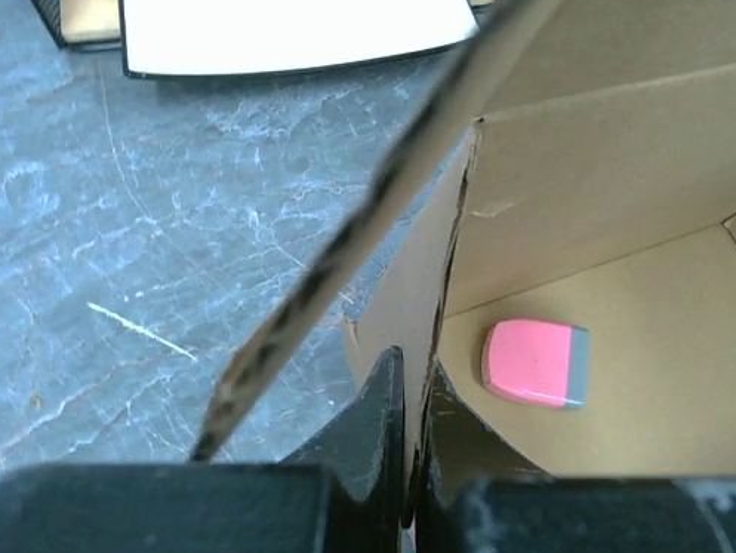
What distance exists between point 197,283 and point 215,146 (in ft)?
0.30

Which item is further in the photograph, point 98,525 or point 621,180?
point 621,180

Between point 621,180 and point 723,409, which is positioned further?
point 723,409

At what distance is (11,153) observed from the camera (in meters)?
0.36

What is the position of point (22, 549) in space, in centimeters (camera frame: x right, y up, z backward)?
(-1.9, -1.5, -3.3)

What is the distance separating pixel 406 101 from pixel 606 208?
7.52 inches

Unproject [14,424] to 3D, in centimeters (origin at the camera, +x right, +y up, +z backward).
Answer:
(-17.6, -7.4, -30.1)

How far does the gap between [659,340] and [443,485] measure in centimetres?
30.0

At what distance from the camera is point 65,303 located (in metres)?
0.33

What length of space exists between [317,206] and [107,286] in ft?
0.41

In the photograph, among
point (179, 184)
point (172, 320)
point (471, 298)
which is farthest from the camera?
point (179, 184)

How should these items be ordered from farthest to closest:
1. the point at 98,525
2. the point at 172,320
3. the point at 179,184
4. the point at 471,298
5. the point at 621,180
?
the point at 179,184 → the point at 172,320 → the point at 471,298 → the point at 621,180 → the point at 98,525

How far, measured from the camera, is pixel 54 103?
14.70 inches

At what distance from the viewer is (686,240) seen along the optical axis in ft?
1.12

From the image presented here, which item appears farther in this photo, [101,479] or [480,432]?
[480,432]

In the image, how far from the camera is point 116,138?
1.200 feet

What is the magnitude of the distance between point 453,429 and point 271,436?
9.00 inches

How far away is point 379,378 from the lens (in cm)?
11.9

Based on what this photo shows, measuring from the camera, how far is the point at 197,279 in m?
0.33

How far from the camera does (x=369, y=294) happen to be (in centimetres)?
33.4

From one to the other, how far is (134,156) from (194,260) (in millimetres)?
79

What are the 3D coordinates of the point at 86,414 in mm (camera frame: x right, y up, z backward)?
(-142, -70, -304)

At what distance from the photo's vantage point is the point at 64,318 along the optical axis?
322 millimetres
